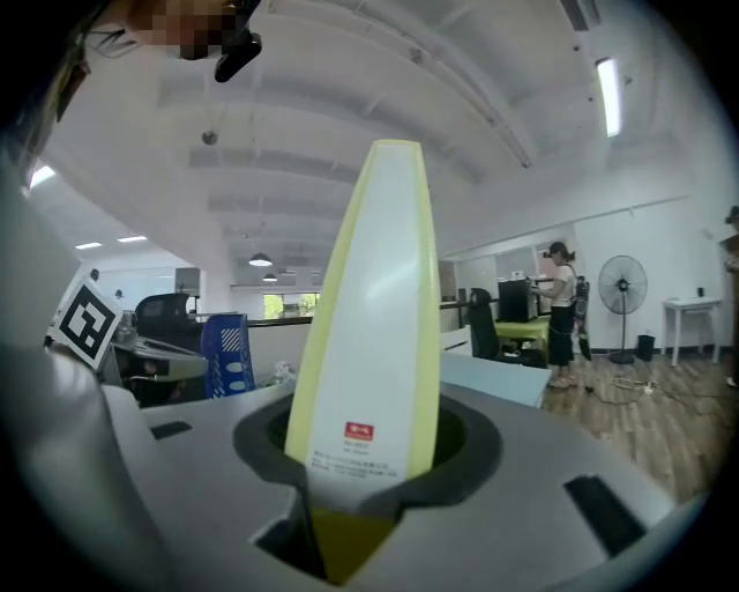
Query: please estimate depth for point (x=482, y=167)
Result: around 257.2 cm
Query: Camera distance of point (x=504, y=278)?
Result: around 380.7 cm
Query: Range to point (x=352, y=323)?
Result: around 7.4 cm
Query: Give me the range from the camera to point (x=370, y=397).
Result: around 6.2 cm
